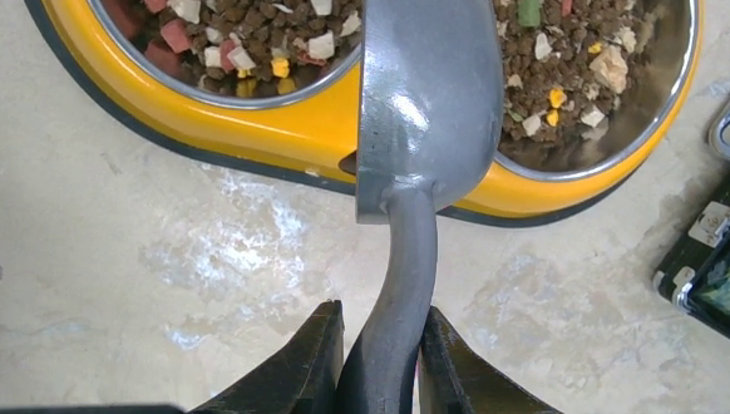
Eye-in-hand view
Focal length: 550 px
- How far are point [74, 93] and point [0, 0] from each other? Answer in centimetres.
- 5.1 cm.
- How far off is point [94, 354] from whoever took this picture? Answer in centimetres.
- 33.8 cm.
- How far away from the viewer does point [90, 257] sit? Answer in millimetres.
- 320 mm.
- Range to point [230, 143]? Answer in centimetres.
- 29.7 cm.
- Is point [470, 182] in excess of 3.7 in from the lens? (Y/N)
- Y.
